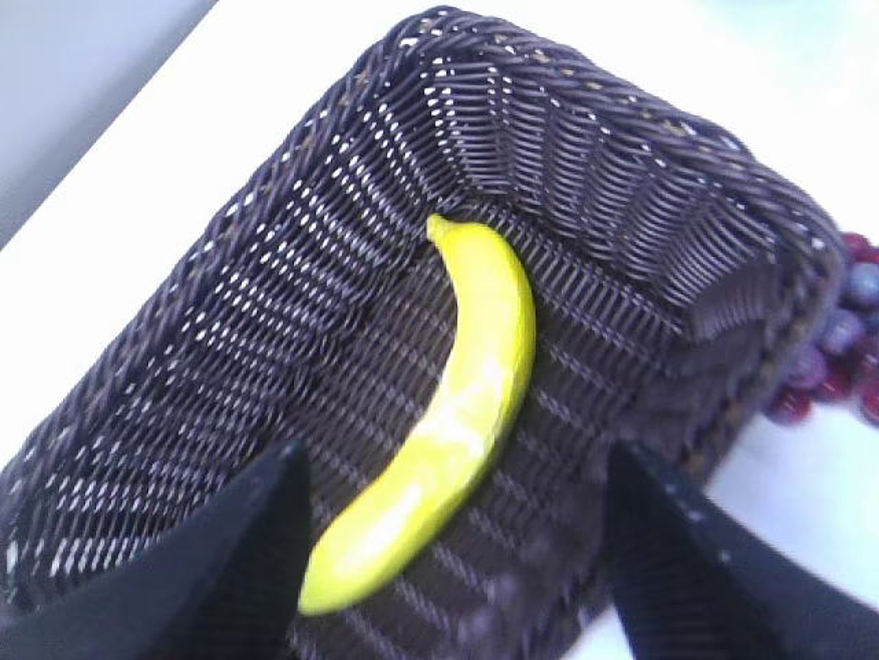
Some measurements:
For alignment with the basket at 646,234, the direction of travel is right.
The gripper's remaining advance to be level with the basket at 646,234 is 17.1 centimetres.
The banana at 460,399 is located 17.3 centimetres from the end effector's fingertips.
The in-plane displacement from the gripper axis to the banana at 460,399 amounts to 0.5 centimetres right and 6.6 centimetres down.
